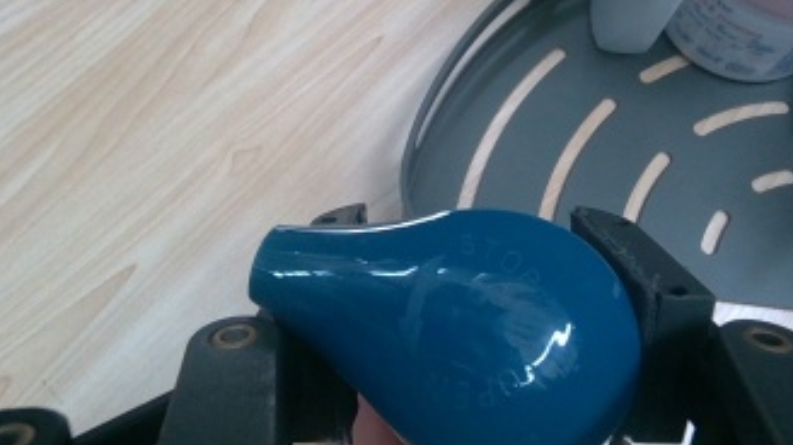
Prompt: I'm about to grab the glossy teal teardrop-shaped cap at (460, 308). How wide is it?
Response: Looks like 4.6 centimetres.

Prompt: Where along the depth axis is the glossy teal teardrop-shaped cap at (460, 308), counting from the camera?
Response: The depth is 7.3 centimetres.

